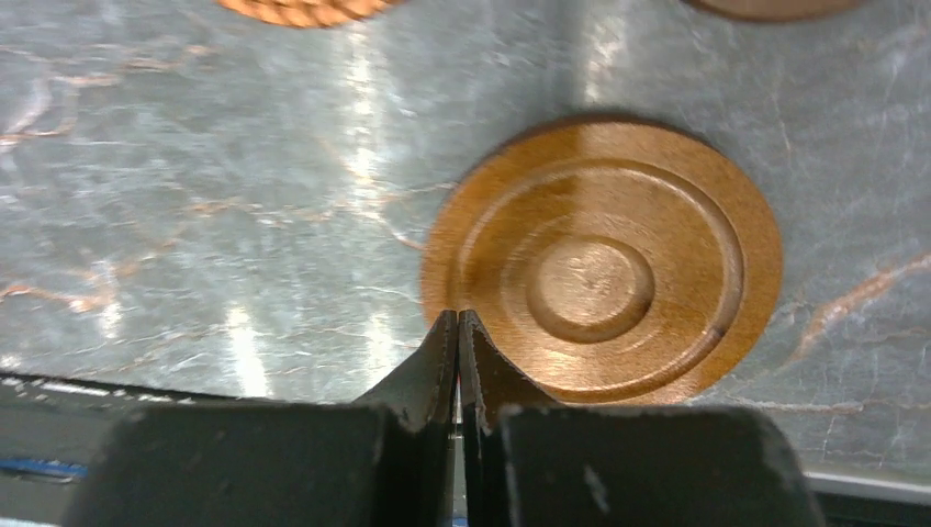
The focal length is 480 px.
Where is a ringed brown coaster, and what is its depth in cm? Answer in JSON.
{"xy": [606, 247], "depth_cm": 14.6}
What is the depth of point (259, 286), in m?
0.176
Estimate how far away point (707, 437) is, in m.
0.032
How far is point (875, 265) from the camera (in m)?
0.144
